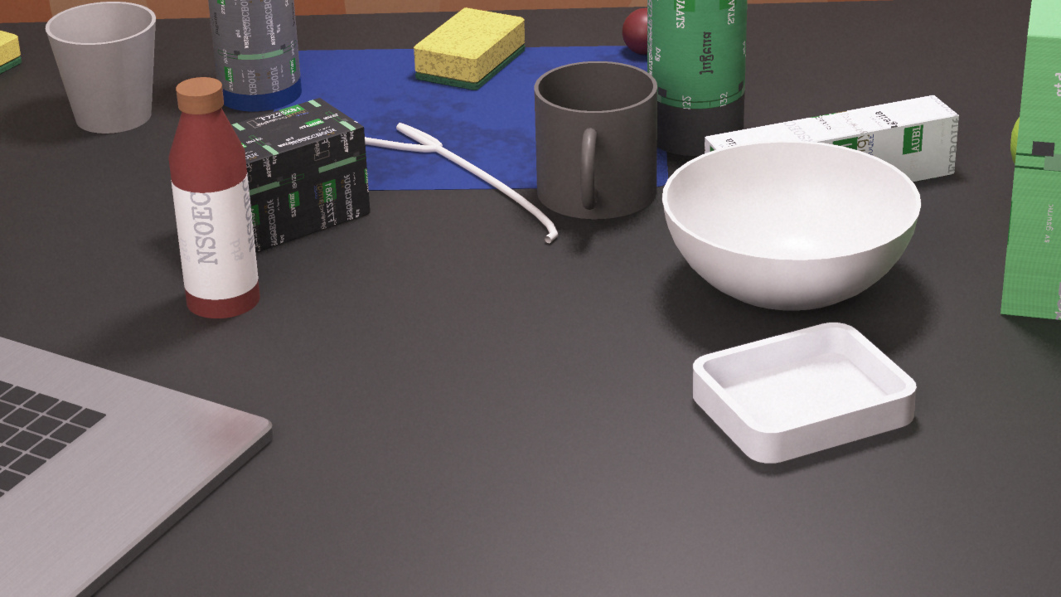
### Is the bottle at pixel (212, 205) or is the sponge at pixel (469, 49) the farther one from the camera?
The sponge.

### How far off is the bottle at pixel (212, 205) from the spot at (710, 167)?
Approx. 35 cm.

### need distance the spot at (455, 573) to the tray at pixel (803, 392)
Approx. 28 cm.

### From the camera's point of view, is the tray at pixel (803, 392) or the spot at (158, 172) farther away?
The spot at (158, 172).

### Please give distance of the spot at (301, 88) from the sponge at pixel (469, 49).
Approx. 14 cm.

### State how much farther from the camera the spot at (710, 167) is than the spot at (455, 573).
Approx. 30 cm.

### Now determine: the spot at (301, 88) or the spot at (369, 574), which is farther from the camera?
The spot at (301, 88).

